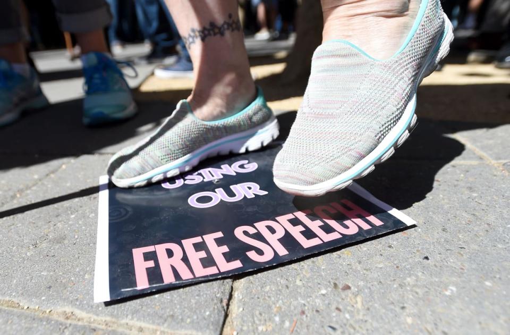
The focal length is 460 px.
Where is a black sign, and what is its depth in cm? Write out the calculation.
Pixel: (221, 225)
Edge pixels: (99, 241), (407, 217)
Apparent size = sqrt((407 - 99)**2 + (241 - 217)**2) = 309 px
Physical size ~ 33.0 cm
Depth = focal length * physical size / apparent size = 460 * 33.0 / 309 = 49.1 cm
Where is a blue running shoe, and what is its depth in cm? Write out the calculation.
Pixel: (105, 91)
Edge pixels: (95, 52), (113, 122)
Apparent size = sqrt((113 - 95)**2 + (122 - 52)**2) = 72 px
Physical size ~ 13.7 cm
Depth = focal length * physical size / apparent size = 460 * 13.7 / 72 = 87.5 cm
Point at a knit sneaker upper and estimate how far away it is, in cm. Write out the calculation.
Pixel: (184, 137)
Edge pixels: (108, 169), (267, 107)
Apparent size = sqrt((267 - 108)**2 + (169 - 107)**2) = 171 px
Physical size ~ 22.7 cm
Depth = focal length * physical size / apparent size = 460 * 22.7 / 171 = 61.1 cm
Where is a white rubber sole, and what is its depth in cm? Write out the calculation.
Pixel: (389, 139)
Edge pixels: (320, 195), (452, 27)
Apparent size = sqrt((452 - 320)**2 + (195 - 27)**2) = 214 px
Physical size ~ 23.0 cm
Depth = focal length * physical size / apparent size = 460 * 23.0 / 214 = 49.4 cm
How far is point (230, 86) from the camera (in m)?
0.648
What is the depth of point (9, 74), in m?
0.936
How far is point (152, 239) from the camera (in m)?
0.482
